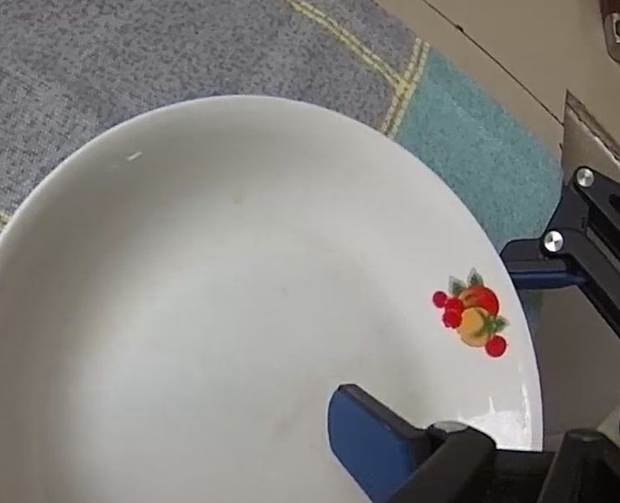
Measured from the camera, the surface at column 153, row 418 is 0.16 meters away.
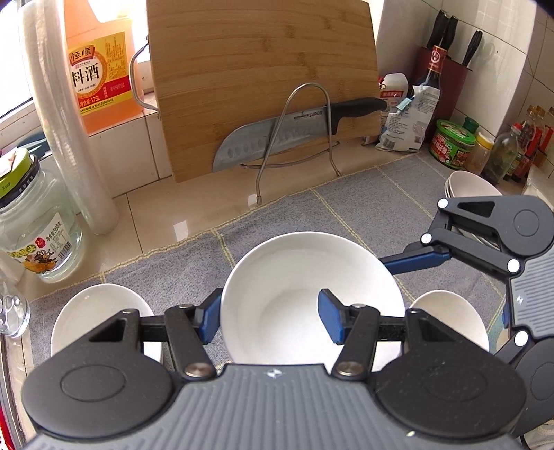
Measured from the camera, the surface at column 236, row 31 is 0.23 meters away.
